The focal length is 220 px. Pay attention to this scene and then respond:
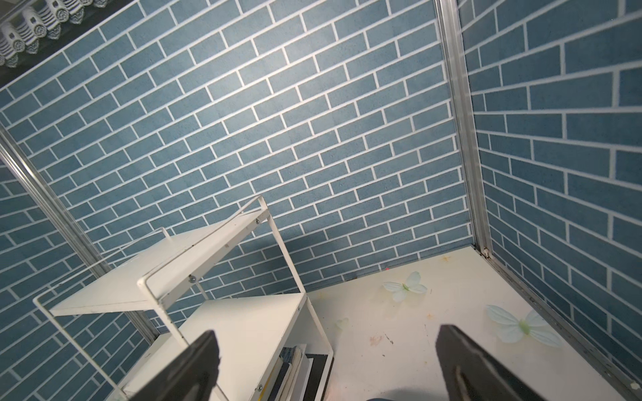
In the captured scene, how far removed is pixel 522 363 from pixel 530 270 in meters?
0.217

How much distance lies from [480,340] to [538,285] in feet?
0.652

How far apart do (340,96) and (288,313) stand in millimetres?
483

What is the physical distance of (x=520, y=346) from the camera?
1.289 ft

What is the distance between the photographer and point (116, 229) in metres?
0.761

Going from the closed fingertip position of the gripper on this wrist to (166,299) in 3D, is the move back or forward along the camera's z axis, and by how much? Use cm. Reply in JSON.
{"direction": "forward", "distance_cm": 13.3}

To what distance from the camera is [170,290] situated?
236 millimetres

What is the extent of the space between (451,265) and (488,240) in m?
0.127

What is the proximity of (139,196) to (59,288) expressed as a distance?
0.349 m

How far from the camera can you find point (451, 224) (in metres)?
0.669

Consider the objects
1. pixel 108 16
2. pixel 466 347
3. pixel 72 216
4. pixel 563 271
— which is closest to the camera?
pixel 466 347

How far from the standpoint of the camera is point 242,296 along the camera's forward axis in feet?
2.729

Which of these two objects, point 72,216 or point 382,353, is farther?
point 72,216

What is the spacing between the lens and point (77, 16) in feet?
1.816

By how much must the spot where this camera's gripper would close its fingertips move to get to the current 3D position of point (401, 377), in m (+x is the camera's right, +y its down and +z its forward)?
(0.142, 0.244, 0.322)

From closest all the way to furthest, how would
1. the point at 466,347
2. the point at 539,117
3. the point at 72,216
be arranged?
the point at 466,347, the point at 539,117, the point at 72,216

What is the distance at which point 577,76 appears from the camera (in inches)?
11.53

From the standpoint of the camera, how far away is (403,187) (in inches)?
25.28

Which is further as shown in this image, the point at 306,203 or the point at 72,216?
the point at 72,216

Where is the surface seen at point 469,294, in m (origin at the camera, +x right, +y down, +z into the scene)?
(0.334, 0.185, 0.517)

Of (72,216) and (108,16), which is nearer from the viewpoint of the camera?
(108,16)

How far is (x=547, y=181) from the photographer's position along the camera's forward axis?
384 mm

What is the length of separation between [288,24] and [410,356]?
726 mm

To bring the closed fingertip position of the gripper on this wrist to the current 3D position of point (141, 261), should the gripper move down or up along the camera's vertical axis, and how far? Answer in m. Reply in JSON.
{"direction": "down", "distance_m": 0.039}

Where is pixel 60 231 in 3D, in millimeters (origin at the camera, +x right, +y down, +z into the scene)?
(-862, 73, 733)

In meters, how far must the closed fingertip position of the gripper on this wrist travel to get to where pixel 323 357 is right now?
0.482

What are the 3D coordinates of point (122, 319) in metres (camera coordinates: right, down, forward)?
(-0.739, 0.383, 0.823)
